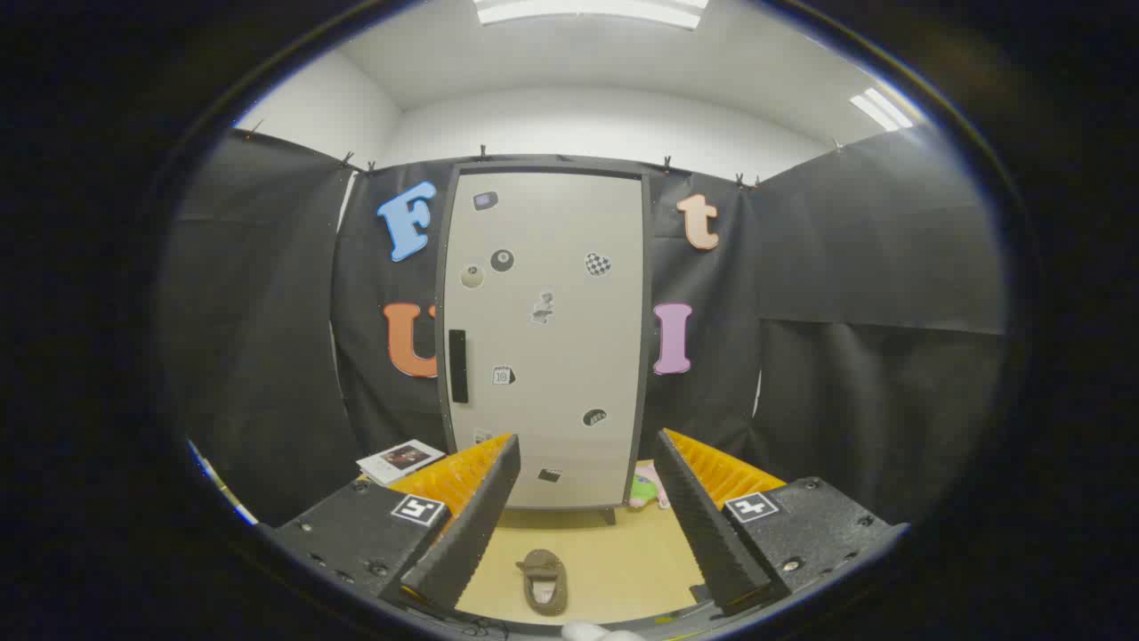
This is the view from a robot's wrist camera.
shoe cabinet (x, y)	(545, 338)
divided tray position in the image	Divided tray not found.
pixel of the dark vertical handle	(458, 365)
